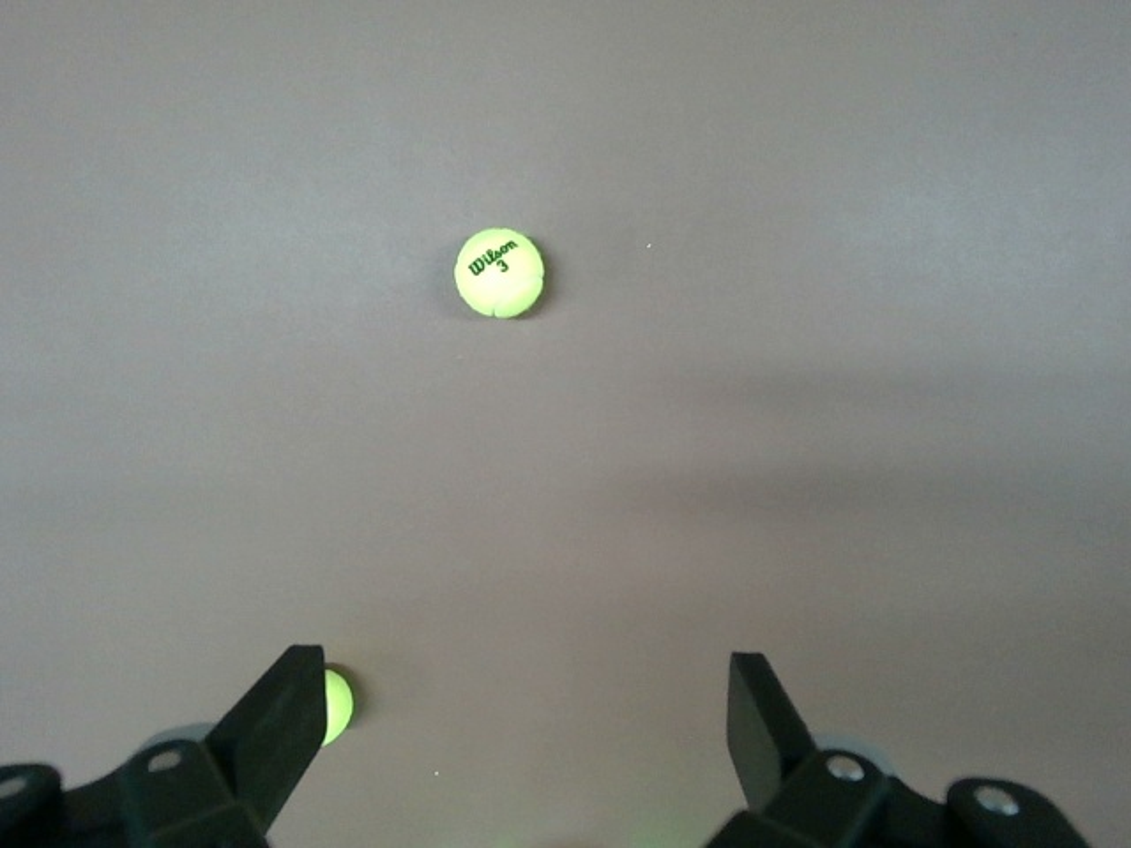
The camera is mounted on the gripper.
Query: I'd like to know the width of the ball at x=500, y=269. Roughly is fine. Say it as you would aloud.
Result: Three inches.
